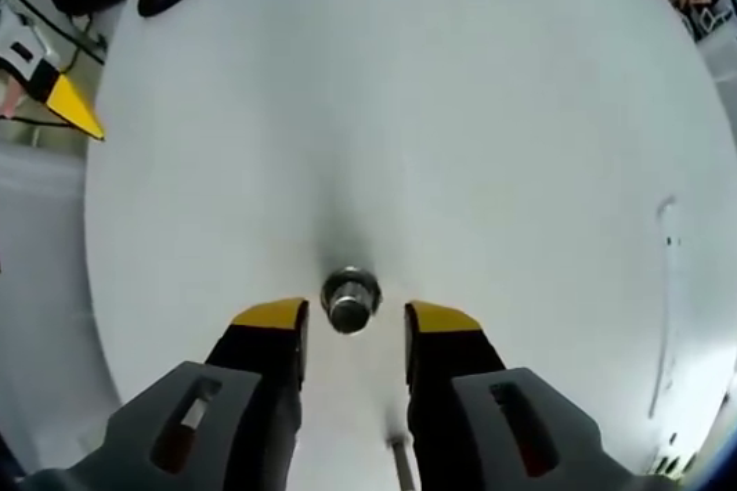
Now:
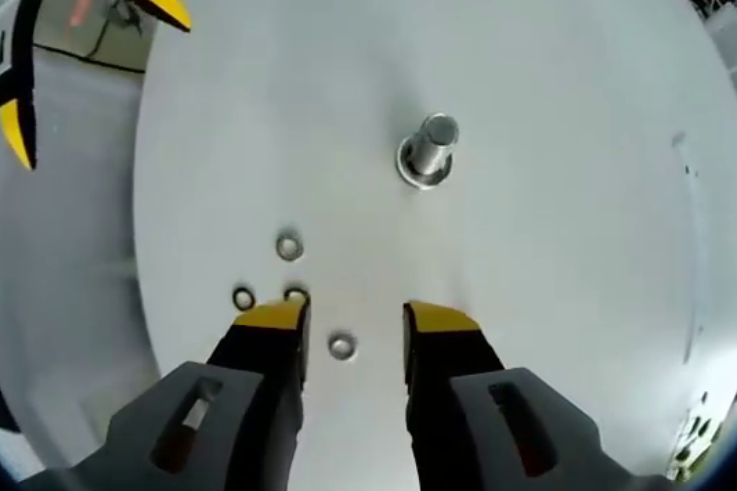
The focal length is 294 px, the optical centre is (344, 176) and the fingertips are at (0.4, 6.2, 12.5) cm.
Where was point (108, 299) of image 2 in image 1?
[78, 348]
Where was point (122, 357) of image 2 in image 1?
[95, 400]
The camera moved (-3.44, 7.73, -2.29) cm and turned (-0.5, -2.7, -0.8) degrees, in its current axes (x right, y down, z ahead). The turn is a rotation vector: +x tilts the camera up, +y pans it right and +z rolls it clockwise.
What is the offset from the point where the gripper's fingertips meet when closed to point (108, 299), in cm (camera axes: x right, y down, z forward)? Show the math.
Match in image 1: (78, 348)
Lens distortion: too large to triangulate
Depth ≈ 18.7 cm
Right of the camera ≈ -21.7 cm
Down from the camera ≈ 11.4 cm
Offset = (right, down, depth) - fingertips = (-21.7, 11.4, 18.7) - (0.4, 6.2, 12.5) = (-22.1, 5.2, 6.2) cm
Is that point where the fingertips would close? no
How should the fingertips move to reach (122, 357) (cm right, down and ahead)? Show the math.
Match in image 1: (95, 400)
Lens distortion: too large to triangulate
Depth ≈ 17.1 cm
Right of the camera ≈ -20.4 cm
Down from the camera ≈ 16.6 cm
Offset = (right, down, depth) - fingertips = (-20.4, 16.6, 17.1) - (0.4, 6.2, 12.5) = (-20.8, 10.4, 4.6) cm
Is that point where the fingertips would close? no
